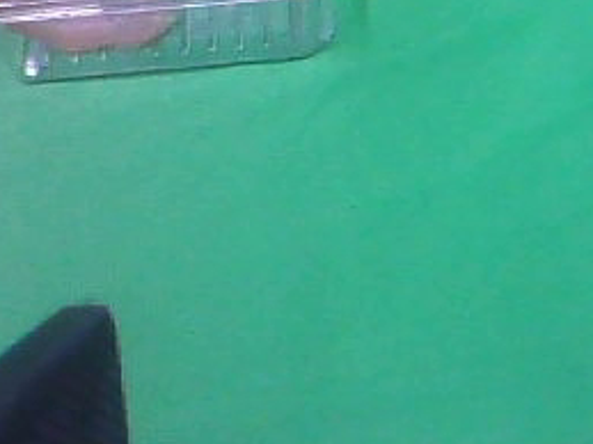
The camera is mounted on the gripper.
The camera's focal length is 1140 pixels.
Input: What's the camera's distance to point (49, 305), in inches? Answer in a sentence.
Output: From the viewpoint of this photo, point (49, 305) is 16 inches away.
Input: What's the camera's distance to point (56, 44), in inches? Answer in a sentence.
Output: From the viewpoint of this photo, point (56, 44) is 18 inches away.
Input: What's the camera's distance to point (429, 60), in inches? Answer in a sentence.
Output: From the viewpoint of this photo, point (429, 60) is 18 inches away.
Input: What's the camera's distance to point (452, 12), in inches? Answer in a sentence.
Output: From the viewpoint of this photo, point (452, 12) is 18 inches away.
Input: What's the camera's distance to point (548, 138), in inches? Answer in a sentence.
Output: From the viewpoint of this photo, point (548, 138) is 17 inches away.
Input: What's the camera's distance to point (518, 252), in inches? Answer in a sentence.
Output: From the viewpoint of this photo, point (518, 252) is 16 inches away.
